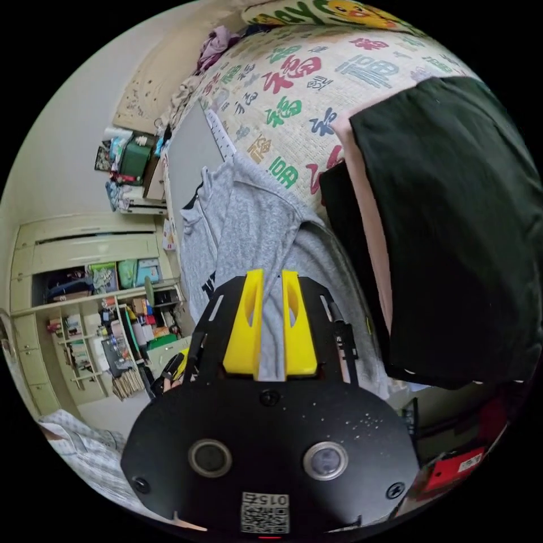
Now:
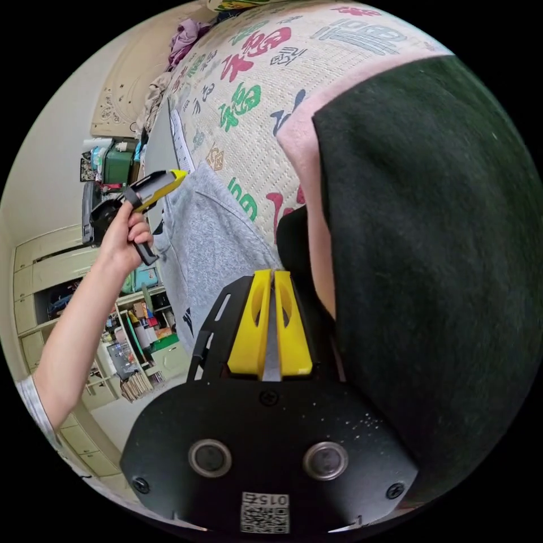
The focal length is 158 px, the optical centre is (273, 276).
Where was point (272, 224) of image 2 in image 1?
[310, 182]
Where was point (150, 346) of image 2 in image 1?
[146, 344]
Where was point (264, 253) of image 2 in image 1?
[305, 198]
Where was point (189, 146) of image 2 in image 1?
[231, 137]
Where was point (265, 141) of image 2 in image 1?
[305, 135]
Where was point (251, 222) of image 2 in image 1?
[293, 183]
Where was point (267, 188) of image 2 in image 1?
[306, 161]
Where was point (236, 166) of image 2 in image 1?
[281, 149]
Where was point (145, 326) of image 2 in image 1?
[143, 323]
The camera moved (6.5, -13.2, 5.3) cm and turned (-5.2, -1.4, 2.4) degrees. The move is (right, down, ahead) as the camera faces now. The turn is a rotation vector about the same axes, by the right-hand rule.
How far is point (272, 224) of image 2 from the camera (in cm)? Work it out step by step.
In image 1: (310, 182)
Lens distortion: too large to triangulate
Depth by eye ≈ 18.1 cm
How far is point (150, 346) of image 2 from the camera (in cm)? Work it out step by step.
In image 1: (146, 344)
Lens distortion: too large to triangulate
Depth by eye ≈ 161.4 cm
